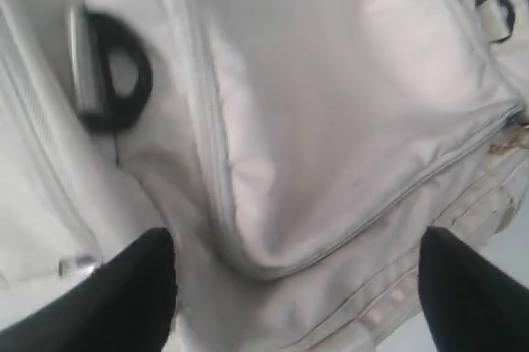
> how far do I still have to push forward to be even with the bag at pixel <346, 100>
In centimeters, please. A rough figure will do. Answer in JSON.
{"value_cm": 25}
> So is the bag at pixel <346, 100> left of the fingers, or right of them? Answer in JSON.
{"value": "right"}
